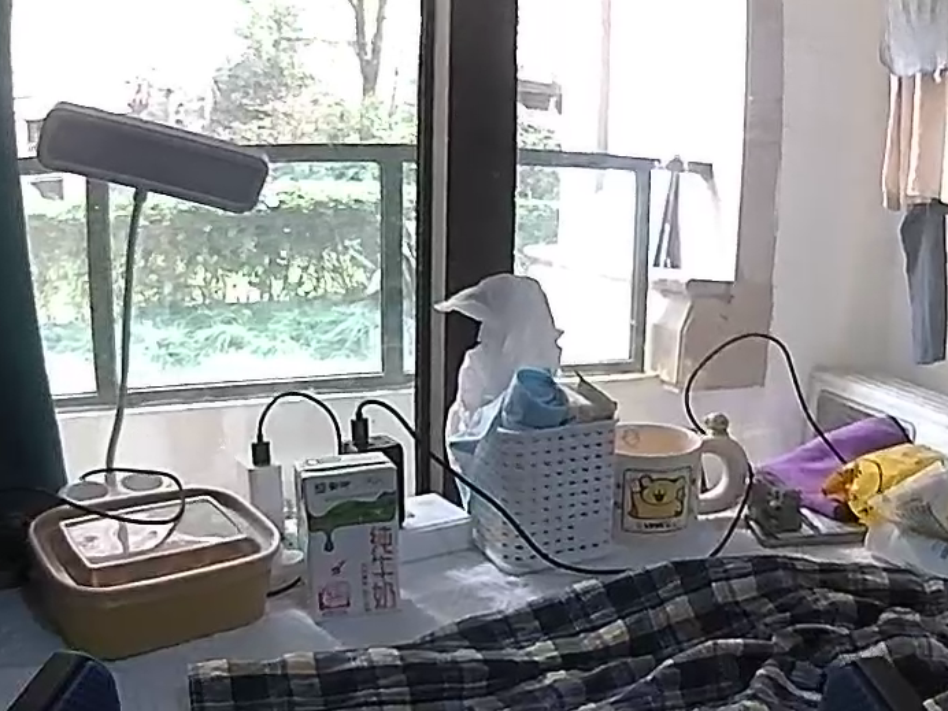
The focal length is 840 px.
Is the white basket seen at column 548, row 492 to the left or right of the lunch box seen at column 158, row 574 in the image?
Right.
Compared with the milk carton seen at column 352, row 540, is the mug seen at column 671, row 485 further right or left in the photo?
Right.
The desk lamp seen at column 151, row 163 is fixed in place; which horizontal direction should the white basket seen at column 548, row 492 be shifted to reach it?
Left.
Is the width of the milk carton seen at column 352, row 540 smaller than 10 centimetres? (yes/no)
Yes.
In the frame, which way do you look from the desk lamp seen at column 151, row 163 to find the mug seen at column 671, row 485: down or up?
Down.
